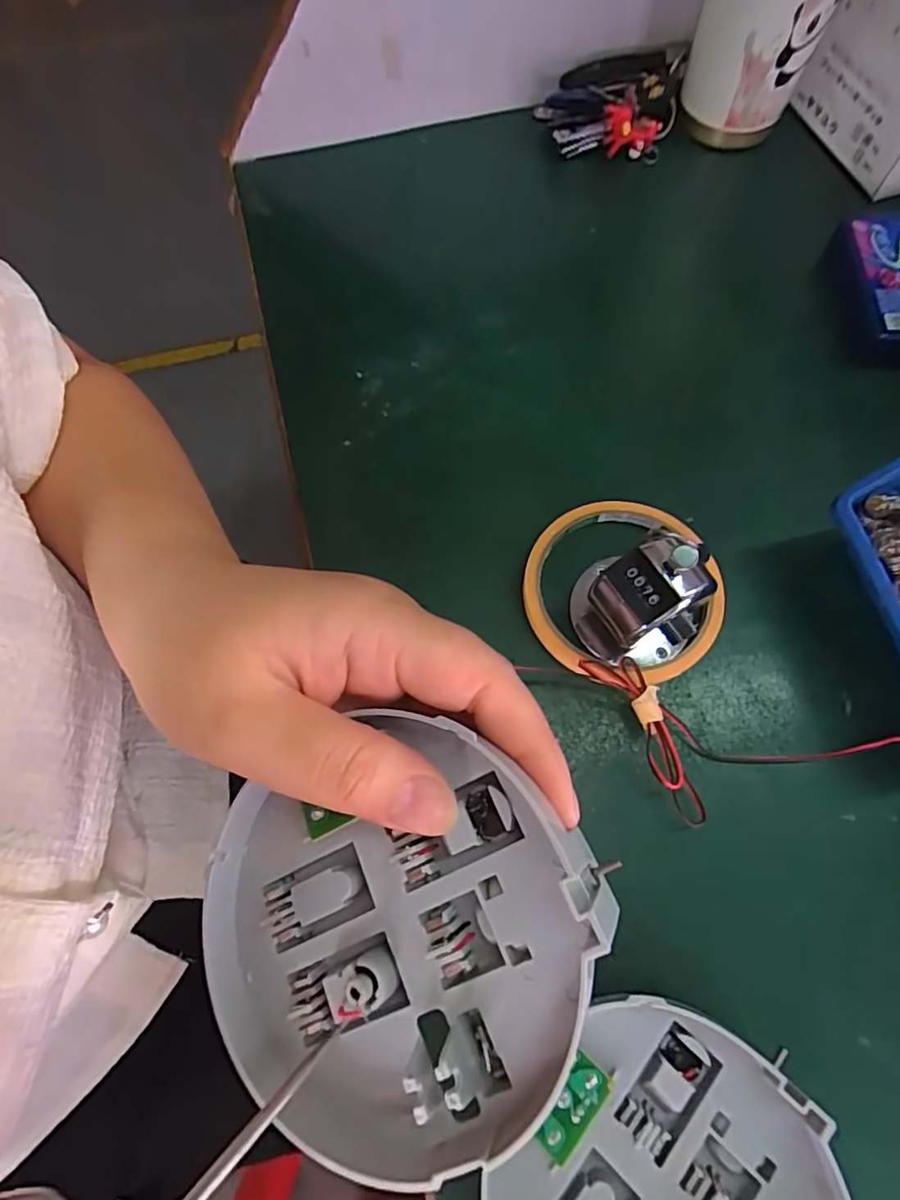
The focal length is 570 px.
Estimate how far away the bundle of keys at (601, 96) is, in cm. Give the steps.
Edge pixels: (533, 110), (677, 110)
True span ≈ 9.3 cm
Span in the image = 677 - 533 = 144 px
Depth = focal length · true span / span in the image = 570 · 9.3 / 144 = 36.8 cm
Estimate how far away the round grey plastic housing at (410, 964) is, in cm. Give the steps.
Edge pixels: (410, 709), (410, 1192)
True span ≈ 12.7 cm
Span in the image = 1192 - 709 = 483 px
Depth = focal length · true span / span in the image = 570 · 12.7 / 483 = 15.0 cm
